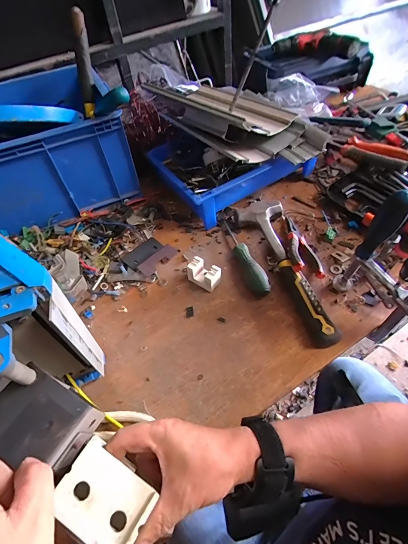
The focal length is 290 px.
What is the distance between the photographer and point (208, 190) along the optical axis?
53.4 centimetres

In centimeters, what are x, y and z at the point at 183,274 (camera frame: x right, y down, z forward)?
(-3.7, 0.4, 52.8)

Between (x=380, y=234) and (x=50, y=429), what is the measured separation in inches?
17.25

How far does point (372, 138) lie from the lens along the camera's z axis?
64.5 cm

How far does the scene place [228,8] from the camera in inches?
33.62

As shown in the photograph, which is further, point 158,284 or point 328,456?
point 158,284

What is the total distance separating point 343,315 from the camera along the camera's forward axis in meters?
0.462

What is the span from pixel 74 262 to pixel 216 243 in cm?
26.2

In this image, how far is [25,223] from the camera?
59.3 cm

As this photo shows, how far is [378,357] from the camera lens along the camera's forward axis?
1.030 metres

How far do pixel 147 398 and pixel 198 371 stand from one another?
0.256 ft

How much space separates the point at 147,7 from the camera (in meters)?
0.871

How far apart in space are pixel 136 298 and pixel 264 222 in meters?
0.274

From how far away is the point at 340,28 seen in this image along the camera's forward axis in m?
1.542

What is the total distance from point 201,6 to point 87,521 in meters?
1.177

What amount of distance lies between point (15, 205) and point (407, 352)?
123.9 cm

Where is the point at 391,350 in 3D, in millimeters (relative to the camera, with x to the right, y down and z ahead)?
(660, 278, 1038)

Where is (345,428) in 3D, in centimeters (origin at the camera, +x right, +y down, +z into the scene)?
(13.3, 14.7, 27.6)

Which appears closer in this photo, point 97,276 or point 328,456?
point 328,456

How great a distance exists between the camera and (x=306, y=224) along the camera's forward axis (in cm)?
57.0

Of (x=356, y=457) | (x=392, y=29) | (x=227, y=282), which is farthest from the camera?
(x=392, y=29)

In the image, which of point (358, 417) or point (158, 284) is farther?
point (158, 284)

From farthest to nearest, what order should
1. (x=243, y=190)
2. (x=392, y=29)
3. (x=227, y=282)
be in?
(x=392, y=29), (x=243, y=190), (x=227, y=282)
